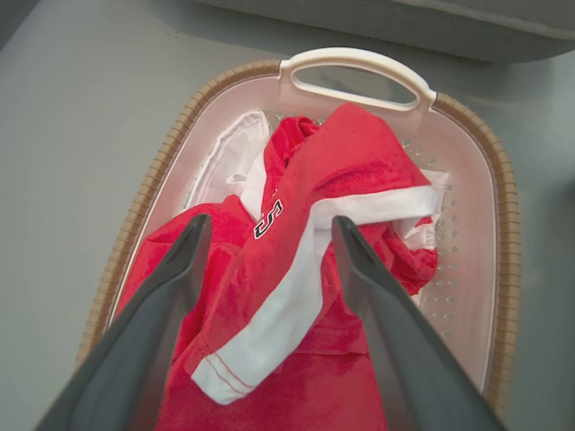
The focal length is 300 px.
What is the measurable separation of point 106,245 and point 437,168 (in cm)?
31.9

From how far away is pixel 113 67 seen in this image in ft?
1.21

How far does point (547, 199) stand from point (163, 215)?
37.6 centimetres

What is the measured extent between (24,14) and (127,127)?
29.1 centimetres

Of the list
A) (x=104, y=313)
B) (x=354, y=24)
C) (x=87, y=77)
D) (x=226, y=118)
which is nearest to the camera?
(x=104, y=313)

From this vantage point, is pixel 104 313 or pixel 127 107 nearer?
pixel 104 313

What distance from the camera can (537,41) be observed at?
11.18 inches

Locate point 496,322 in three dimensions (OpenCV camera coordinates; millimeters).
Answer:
(114, 59, 170)

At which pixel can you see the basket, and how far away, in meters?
[504, 199], 0.181 meters

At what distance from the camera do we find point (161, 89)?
0.36 m

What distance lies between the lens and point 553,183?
12.92 inches

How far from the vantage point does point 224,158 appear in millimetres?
243

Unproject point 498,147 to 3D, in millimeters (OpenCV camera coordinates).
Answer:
(128, -42, 189)

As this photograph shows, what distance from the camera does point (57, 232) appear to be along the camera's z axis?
305 millimetres

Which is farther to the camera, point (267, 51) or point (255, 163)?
point (267, 51)

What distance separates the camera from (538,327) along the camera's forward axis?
28.8 centimetres

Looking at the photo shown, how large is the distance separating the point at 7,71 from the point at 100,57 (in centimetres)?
13.6

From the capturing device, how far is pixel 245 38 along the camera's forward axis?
0.39m
